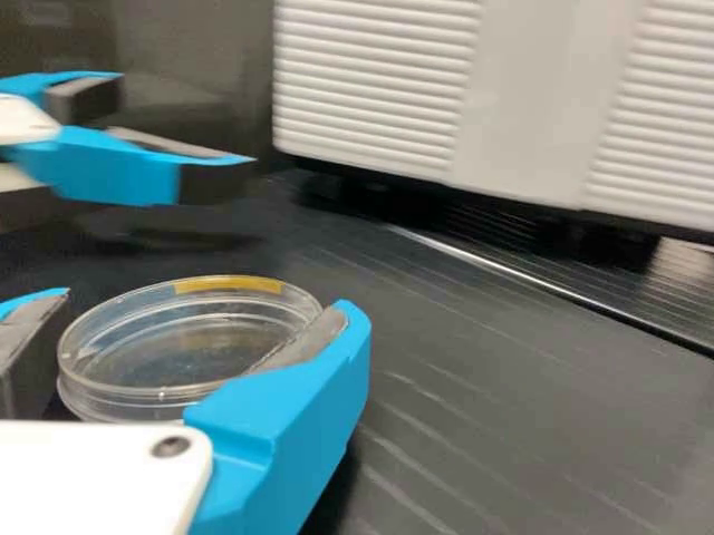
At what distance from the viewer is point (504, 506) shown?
5.65 inches

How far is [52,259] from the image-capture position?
233mm

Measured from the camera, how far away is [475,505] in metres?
0.14

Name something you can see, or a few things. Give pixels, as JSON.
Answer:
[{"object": "white ribbed appliance", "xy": [446, 90]}, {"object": "petri dish", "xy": [180, 336]}, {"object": "black ribbed platform", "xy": [502, 369]}]
